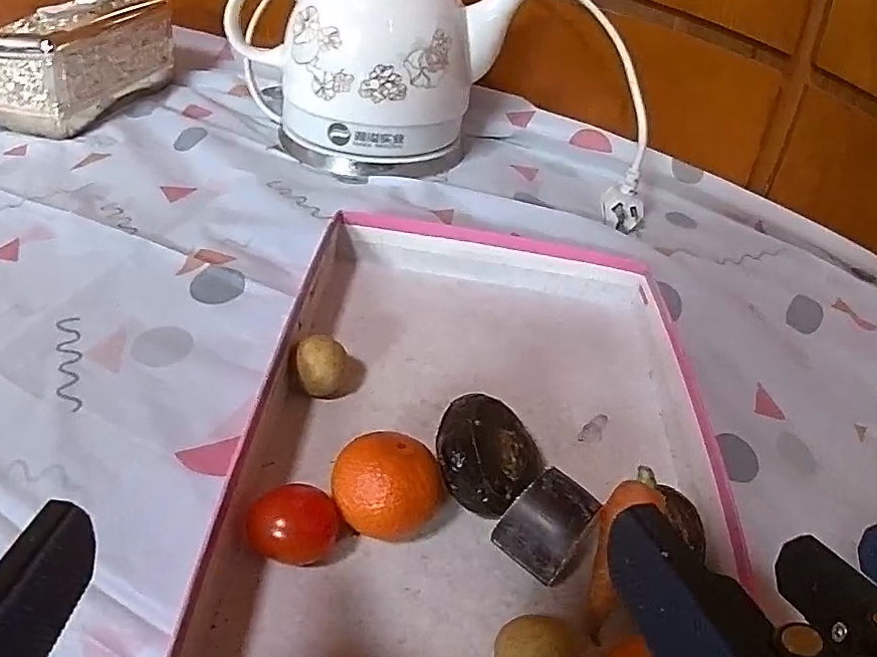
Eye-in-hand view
[INFO] breadth of the red tomato seen at (x=292, y=522) (cm): 3.0
[INFO] direct distance the silver tissue box seen at (x=74, y=63)–the white electric kettle seen at (x=371, y=63) (cm): 25.8
